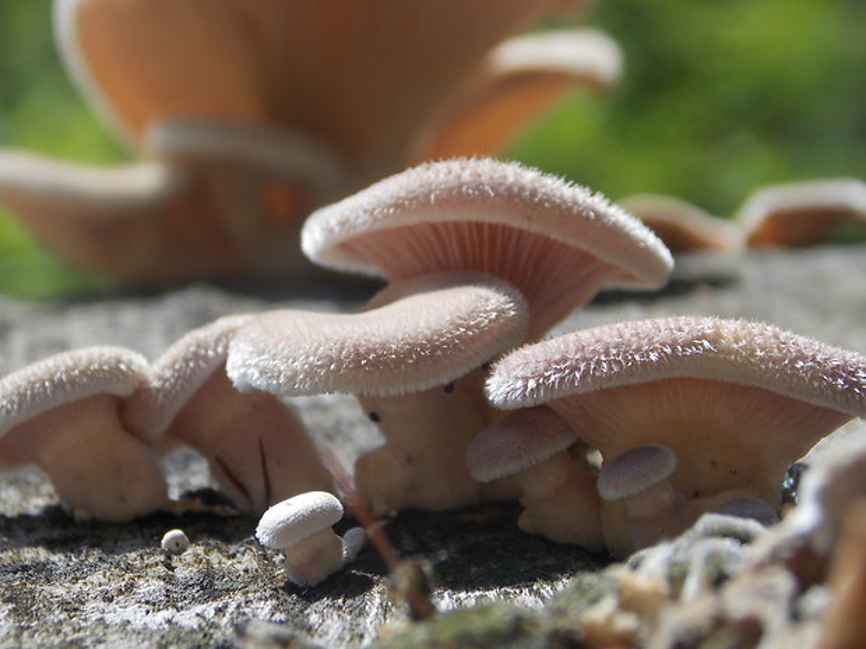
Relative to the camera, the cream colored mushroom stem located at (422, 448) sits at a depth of 3.9in.
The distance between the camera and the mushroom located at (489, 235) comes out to 3.9in.
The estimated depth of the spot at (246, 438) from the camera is 4.0in.
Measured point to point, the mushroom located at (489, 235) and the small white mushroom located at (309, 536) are 0.9in apart.
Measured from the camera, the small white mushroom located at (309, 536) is 3.5in away.
